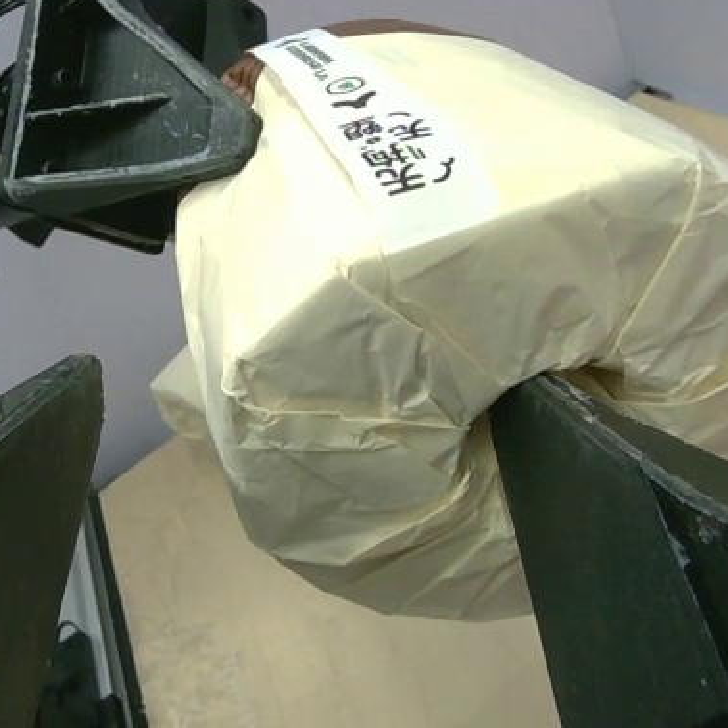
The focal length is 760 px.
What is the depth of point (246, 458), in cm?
12.6
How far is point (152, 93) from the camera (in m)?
0.20
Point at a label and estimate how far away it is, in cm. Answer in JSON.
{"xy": [406, 160], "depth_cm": 12.6}
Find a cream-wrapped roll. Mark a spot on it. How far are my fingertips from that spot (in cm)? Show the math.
Where the fingertips would meet: pixel (292, 369), depth ~ 14.9 cm
Cream-wrapped roll: pixel (567, 237), depth ~ 11.4 cm
Ahead = object depth - fingertip depth = 11.4 - 14.9 = -3.5 cm
Right of the fingertips ~ 4.2 cm
Down from the fingertips ~ -2.4 cm
Straight-line distance = sqrt(ahead**2 + right**2 + down**2) = sqrt((-3.5)**2 + 4.2**2 + (-2.4)**2) = 6.0 cm
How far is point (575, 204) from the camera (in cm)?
11.3
